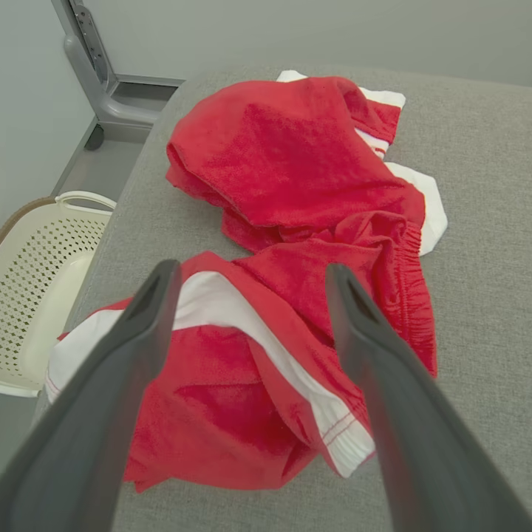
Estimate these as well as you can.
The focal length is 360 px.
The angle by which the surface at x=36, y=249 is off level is 43 deg.
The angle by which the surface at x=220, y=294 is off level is 47 deg.
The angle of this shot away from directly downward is 26 deg.
